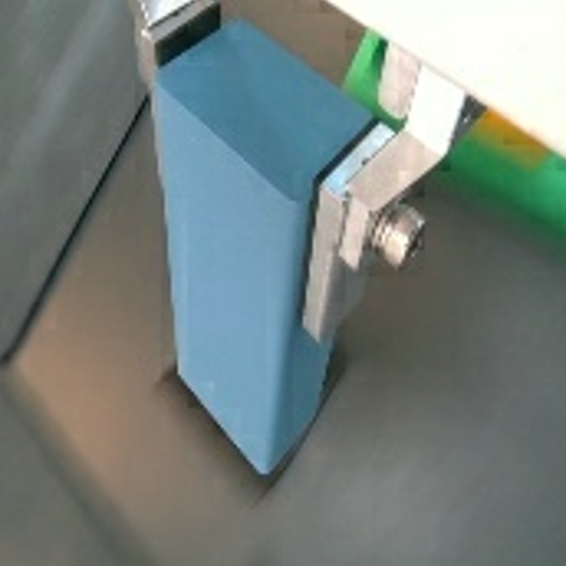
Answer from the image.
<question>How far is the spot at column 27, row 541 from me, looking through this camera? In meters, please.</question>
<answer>Depth: 0.432 m.</answer>
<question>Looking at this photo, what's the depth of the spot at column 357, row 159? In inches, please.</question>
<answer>4.6 in or so.</answer>
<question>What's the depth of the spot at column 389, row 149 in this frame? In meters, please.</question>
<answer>I'd estimate 0.107 m.</answer>
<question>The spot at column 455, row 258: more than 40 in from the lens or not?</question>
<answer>no</answer>
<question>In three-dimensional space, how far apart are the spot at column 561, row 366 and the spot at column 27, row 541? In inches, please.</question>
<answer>roughly 17.9 in</answer>
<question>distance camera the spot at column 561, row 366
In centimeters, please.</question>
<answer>Approximately 39.8 cm.</answer>
